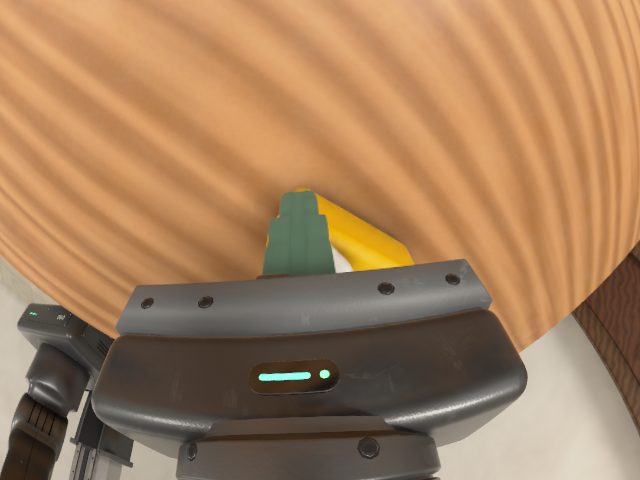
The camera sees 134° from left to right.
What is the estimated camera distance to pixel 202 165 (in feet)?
0.686

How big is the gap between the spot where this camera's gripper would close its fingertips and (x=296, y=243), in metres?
0.053

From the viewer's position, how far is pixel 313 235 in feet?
0.385

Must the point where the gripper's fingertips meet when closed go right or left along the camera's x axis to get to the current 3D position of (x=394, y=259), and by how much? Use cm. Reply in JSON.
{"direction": "right", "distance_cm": 7.3}

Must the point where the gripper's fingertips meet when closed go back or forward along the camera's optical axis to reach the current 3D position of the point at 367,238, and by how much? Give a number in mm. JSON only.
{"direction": "forward", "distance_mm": 54}

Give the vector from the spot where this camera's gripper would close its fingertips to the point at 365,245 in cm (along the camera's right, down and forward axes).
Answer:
(4.6, 2.4, 4.2)

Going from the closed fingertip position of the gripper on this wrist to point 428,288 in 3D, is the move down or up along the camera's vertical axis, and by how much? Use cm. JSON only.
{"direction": "down", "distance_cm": 3.4}

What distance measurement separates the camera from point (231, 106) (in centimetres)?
18.4

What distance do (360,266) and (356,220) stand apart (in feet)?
0.150

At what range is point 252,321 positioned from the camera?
6.6cm

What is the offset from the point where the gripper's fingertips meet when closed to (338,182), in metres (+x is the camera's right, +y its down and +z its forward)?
(0.028, -0.029, 0.066)

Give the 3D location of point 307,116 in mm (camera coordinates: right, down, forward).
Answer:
(-10, -94, 194)

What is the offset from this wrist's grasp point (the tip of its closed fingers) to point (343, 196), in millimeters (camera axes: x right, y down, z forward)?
(33, -18, 74)

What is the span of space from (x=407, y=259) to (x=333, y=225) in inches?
3.31

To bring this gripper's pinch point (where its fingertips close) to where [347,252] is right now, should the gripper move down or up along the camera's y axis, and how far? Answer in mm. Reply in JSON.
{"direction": "down", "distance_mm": 29}

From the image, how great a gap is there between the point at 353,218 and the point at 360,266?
4.7 cm

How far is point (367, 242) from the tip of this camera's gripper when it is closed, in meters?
0.072

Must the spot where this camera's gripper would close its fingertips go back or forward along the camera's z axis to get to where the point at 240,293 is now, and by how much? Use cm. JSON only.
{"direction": "back", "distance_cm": 8.8}

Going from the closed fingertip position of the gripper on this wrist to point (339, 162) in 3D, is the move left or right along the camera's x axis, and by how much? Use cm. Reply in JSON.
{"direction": "right", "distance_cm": 2.8}

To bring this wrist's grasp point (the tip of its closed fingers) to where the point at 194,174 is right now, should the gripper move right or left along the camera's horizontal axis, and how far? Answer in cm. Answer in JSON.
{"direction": "left", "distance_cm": 9.5}
